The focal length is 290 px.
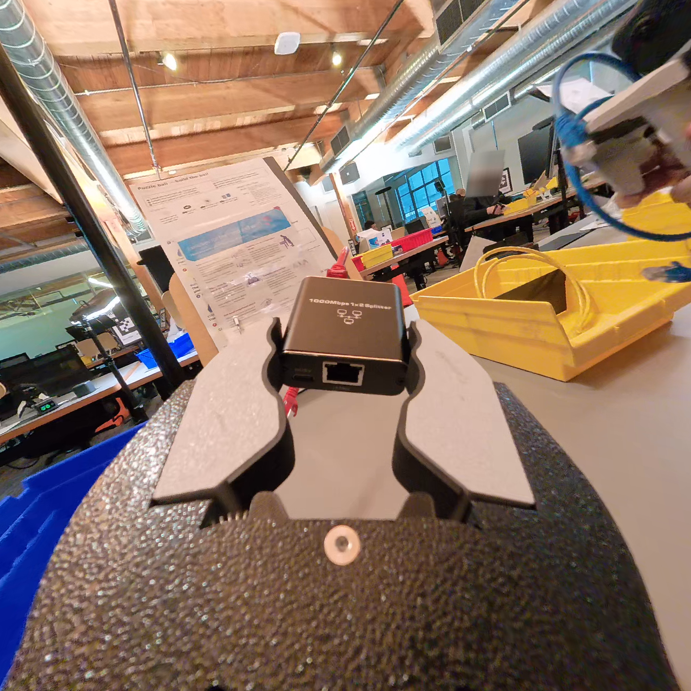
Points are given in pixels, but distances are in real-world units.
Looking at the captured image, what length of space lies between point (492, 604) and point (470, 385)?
5.5 cm

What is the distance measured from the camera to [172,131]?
14.184ft

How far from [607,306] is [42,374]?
3.260m

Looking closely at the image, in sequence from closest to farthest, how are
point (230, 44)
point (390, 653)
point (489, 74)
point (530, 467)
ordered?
point (390, 653)
point (530, 467)
point (230, 44)
point (489, 74)

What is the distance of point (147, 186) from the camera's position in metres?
0.585

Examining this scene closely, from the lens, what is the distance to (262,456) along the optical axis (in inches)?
2.64

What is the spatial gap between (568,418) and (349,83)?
19.423ft

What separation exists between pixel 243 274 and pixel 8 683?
0.560 m

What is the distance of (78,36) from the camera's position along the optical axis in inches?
88.46

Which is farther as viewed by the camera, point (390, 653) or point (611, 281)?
point (611, 281)

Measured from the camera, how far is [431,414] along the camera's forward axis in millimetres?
78

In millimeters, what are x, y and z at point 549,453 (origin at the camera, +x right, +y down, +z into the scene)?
(48, 26, 68)

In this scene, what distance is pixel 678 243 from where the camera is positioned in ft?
1.130

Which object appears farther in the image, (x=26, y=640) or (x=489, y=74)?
(x=489, y=74)

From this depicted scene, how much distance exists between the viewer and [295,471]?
1.158 feet

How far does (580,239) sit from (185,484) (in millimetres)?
1272

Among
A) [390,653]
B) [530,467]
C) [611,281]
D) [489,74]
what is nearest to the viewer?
[390,653]

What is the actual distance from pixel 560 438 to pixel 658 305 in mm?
211

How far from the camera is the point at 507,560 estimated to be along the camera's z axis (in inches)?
1.86

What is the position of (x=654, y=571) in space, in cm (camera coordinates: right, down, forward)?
(17.2, 12.6, 16.3)

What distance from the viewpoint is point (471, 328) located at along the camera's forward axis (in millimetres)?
434

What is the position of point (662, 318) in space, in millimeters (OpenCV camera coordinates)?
(367, -31, 340)
